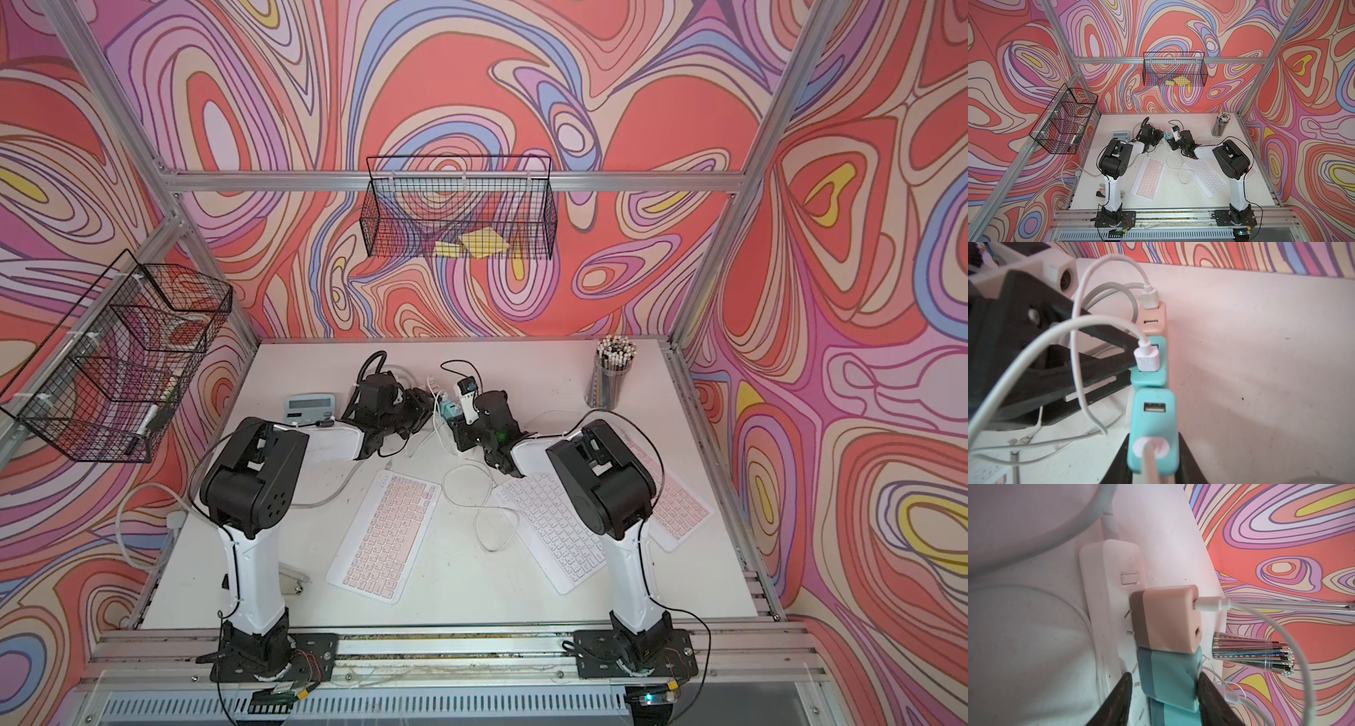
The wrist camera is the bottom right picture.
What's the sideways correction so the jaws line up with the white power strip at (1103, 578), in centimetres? 3.8 centimetres left.
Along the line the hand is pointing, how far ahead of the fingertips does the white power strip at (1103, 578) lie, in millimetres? Approximately 22 millimetres.
